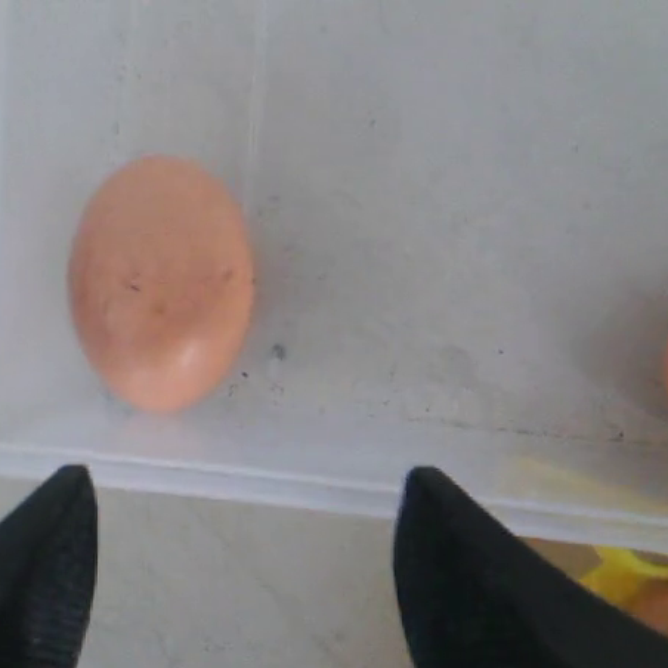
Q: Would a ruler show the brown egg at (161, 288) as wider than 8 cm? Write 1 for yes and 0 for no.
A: 0
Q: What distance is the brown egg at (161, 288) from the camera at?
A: 149 mm
